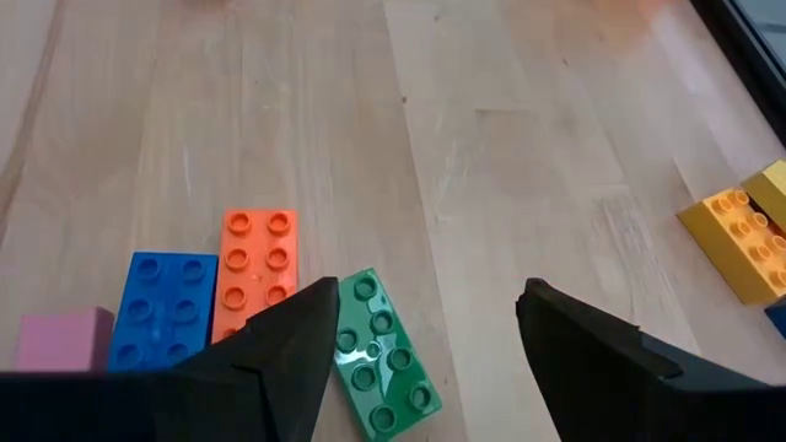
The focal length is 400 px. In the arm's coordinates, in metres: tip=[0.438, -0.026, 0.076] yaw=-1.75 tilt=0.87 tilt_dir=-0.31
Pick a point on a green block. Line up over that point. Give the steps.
Green block: at (394, 398)
Going straight down, the gripper lands at: (395, 340)
Error right in the image: about 0.000 m
Error up in the image: about -0.021 m
Image right, in the arm's axes = (cos(yaw), sin(yaw)) = (cos(-1.75), sin(-1.75)) = (-0.178, -0.984)
Image up, in the arm's axes = (-sin(yaw), cos(yaw)) = (0.984, -0.178)
Move = error right * image right + error up * image up = 0.000 * (-0.178, -0.984) + (-0.021) * (0.984, -0.178) = (-0.021, 0.004) m
Goal = tip + move = (0.438, -0.026) + (-0.021, 0.004) = (0.417, -0.022) m
Length of the move = sqrt((-0.021)^2 + 0.004^2) = 0.021 m
Lined up to begin with (within 0.02 m)? 0.021 >= 0.02, so no
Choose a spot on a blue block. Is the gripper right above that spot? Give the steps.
Blue block: at (165, 317)
Going straight down, the gripper lands at: (395, 340)
Error right in the image: about -0.089 m
Error up in the image: about 0.004 m
Image right, in the arm's axes = (cos(yaw), sin(yaw)) = (cos(-1.75), sin(-1.75)) = (-0.178, -0.984)
Image up, in the arm's axes = (-sin(yaw), cos(yaw)) = (0.984, -0.178)
Move = error right * image right + error up * image up = -0.089 * (-0.178, -0.984) + 0.004 * (0.984, -0.178) = (0.020, 0.087) m
Goal = tip + move = (0.438, -0.026) + (0.020, 0.087) = (0.458, 0.061) m
Length of the move = sqrt(0.020^2 + 0.087^2) = 0.089 m
Lined up (within 0.02 m)? 0.089 >= 0.02, so no
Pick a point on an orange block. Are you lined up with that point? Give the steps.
Orange block: at (258, 259)
Going straight down, the gripper lands at: (395, 340)
Error right in the image: about -0.058 m
Error up in the image: about 0.030 m
Image right, in the arm's axes = (cos(yaw), sin(yaw)) = (cos(-1.75), sin(-1.75)) = (-0.178, -0.984)
Image up, in the arm's axes = (-sin(yaw), cos(yaw)) = (0.984, -0.178)
Move = error right * image right + error up * image up = -0.058 * (-0.178, -0.984) + 0.030 * (0.984, -0.178) = (0.040, 0.052) m
Goal = tip + move = (0.438, -0.026) + (0.040, 0.052) = (0.478, 0.026) m
Length of the move = sqrt(0.040^2 + 0.052^2) = 0.066 m
Lined up (within 0.02 m)? 0.066 >= 0.02, so no
